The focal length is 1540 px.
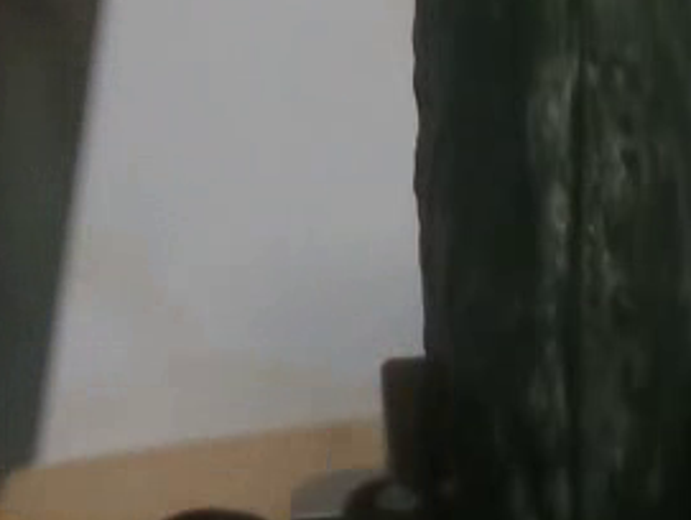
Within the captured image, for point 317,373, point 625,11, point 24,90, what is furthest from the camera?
point 24,90

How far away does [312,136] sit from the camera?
458mm

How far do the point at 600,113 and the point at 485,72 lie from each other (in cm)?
1.3

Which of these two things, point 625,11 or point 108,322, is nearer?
point 625,11

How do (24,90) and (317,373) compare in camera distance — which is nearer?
(317,373)

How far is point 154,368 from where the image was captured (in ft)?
1.47

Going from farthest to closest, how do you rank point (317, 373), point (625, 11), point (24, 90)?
point (24, 90)
point (317, 373)
point (625, 11)

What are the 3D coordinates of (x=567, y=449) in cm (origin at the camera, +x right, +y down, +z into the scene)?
(2.2, 1.9, 15.6)

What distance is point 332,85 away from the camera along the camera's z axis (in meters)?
0.46

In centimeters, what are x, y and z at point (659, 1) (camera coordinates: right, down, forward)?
(3.4, -2.8, 16.9)

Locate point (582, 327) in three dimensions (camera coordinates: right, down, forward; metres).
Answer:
(0.024, 0.007, 0.159)

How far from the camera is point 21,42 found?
2.109ft

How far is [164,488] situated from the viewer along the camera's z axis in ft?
1.37

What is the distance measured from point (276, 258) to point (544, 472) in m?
0.30

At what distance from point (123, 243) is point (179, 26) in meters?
0.07

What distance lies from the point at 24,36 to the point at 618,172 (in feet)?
1.69

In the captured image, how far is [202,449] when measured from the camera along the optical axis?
418 millimetres

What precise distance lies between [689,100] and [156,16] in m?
0.35

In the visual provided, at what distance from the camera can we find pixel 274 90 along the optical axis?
468 millimetres

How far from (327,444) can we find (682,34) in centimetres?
24.9

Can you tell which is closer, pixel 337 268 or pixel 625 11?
pixel 625 11

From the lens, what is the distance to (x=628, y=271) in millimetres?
162

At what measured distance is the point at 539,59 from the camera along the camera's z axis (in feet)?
0.54
